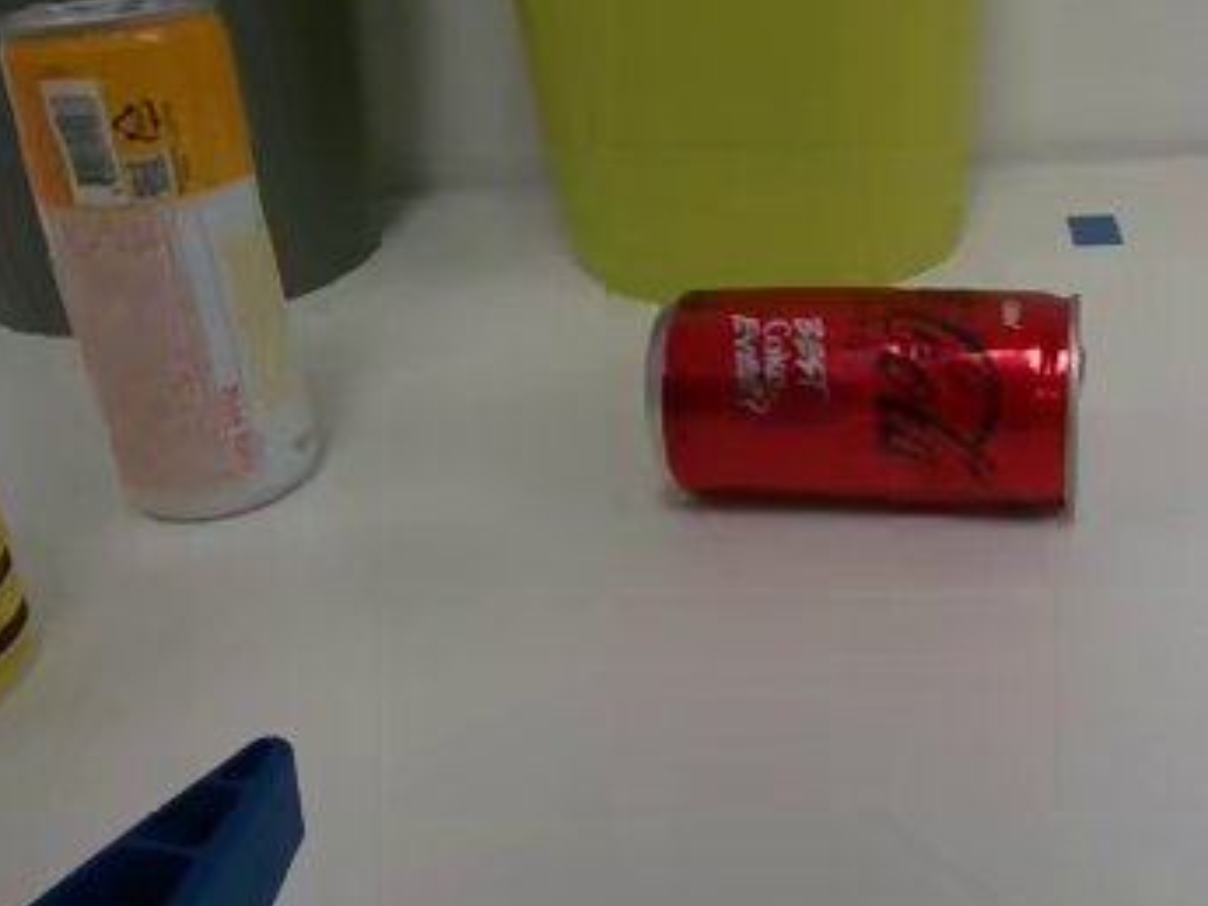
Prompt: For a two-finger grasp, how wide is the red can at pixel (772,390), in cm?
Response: 5.1 centimetres

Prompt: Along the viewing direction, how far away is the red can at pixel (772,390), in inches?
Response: 13.1 inches

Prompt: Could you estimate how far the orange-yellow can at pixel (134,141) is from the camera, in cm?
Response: 32.8 centimetres

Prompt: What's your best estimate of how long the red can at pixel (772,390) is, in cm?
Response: 10.4 centimetres

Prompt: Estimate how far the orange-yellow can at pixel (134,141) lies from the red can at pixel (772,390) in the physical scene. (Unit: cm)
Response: 16.4 centimetres

